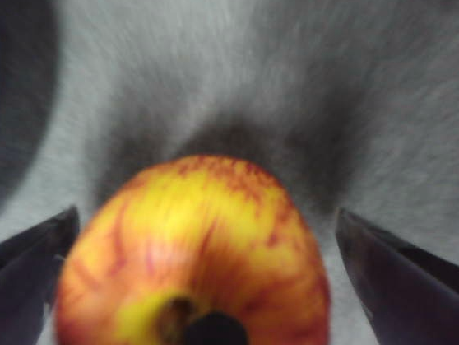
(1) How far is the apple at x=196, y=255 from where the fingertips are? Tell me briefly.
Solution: The distance separating the apple at x=196, y=255 from the fingertips is 5.8 centimetres.
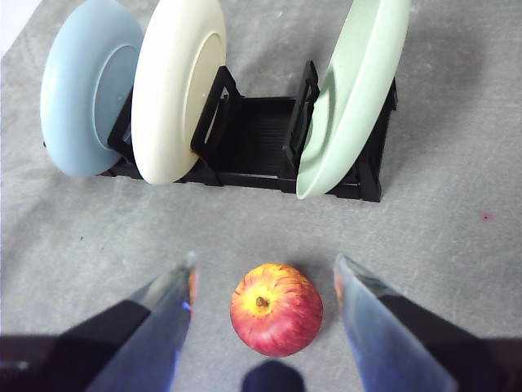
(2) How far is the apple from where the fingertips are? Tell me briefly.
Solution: The distance separating the apple from the fingertips is 15.3 centimetres.
